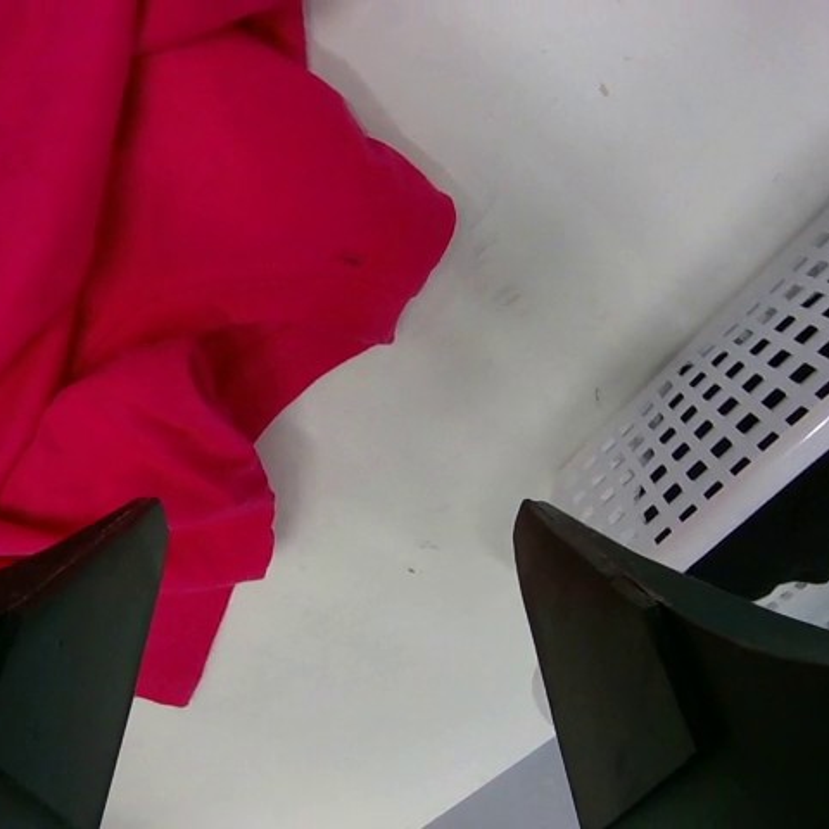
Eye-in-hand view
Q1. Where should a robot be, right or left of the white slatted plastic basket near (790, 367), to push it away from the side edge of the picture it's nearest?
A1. Right.

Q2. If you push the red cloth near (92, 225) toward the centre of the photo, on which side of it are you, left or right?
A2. Left.

